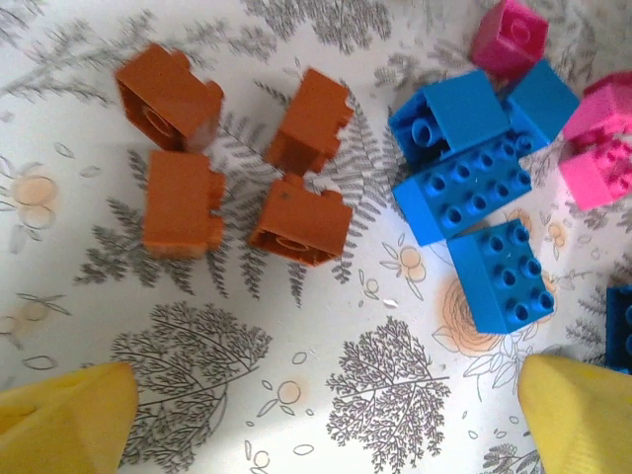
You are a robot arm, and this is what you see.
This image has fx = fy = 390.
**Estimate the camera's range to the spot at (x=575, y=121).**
227 millimeters

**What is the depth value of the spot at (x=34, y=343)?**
130 millimeters

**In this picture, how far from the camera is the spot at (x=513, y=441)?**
181 millimeters

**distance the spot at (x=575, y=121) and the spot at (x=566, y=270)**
89 millimeters

